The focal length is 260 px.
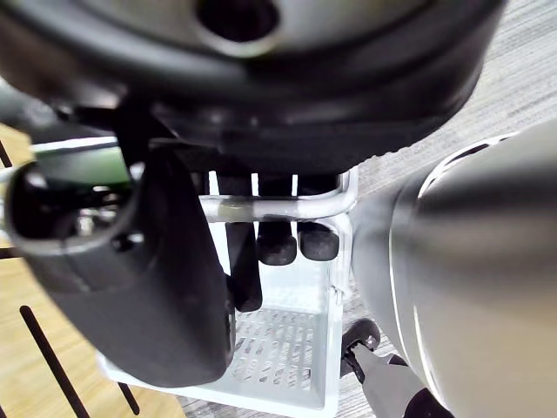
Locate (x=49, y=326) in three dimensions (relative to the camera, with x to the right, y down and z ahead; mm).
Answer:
(-339, 165, 376)

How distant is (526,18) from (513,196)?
82.6cm

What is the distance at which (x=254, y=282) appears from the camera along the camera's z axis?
0.407ft

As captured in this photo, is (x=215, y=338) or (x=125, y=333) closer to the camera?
(x=125, y=333)

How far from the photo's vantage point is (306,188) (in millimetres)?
103

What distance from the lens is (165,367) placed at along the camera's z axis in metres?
0.09

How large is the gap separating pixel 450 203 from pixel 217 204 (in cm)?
8.4

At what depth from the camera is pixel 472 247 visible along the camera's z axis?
78 mm

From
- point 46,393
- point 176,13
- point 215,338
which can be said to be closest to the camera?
point 176,13

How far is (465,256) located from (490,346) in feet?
0.08

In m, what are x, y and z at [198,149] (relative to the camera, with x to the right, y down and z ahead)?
(-0.022, -0.017, 0.069)

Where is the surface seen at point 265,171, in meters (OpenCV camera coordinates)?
(-0.005, -0.013, 0.084)

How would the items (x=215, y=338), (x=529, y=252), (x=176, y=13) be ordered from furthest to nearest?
(x=215, y=338), (x=529, y=252), (x=176, y=13)

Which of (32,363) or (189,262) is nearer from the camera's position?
(189,262)

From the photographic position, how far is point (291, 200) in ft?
0.33

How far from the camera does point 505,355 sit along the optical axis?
0.227 feet

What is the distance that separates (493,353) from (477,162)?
0.195 feet

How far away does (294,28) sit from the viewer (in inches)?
1.57

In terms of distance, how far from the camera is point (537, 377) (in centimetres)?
6.2

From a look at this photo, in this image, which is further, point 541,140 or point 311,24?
point 541,140

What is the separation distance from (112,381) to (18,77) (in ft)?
1.78

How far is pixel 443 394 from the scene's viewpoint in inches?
3.72
